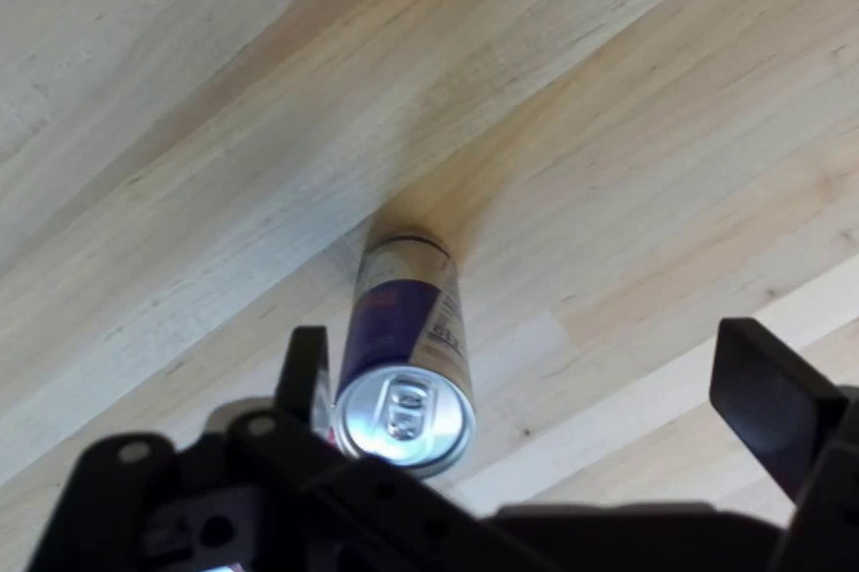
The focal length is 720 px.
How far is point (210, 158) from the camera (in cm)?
36.4
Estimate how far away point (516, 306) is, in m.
0.389
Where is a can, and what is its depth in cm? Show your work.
Position in the image: (401, 344)
Edges: (344, 354), (466, 351)
Size in pixels = √((466 - 344)² + (354 - 351)²) = 122 px
True size ≈ 4.8 cm
Distance = focal length × true size / size in pixels = 720 × 4.8 / 122 = 28.3 cm
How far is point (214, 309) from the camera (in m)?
0.398
